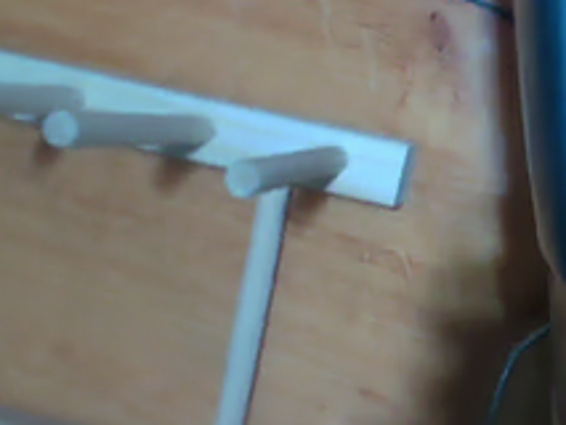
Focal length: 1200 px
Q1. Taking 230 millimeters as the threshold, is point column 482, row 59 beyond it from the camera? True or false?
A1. true

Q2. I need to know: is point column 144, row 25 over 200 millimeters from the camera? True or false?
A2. true

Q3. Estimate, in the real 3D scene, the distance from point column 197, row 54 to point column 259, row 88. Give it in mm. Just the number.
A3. 23

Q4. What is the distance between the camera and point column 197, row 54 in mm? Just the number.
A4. 392

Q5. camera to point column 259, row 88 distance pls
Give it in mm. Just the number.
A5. 388

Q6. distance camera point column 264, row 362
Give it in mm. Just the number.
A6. 393

